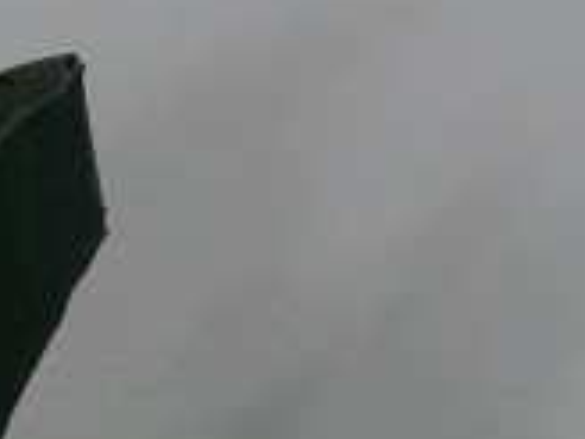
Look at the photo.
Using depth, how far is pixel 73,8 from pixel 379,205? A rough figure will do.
10 centimetres
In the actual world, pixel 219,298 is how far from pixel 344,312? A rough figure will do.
3 centimetres
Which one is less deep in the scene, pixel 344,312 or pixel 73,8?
pixel 344,312
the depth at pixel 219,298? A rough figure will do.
17 centimetres
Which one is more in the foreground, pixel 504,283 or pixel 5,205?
pixel 5,205
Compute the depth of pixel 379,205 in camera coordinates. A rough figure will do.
17 centimetres
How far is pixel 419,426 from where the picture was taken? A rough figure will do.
15 centimetres
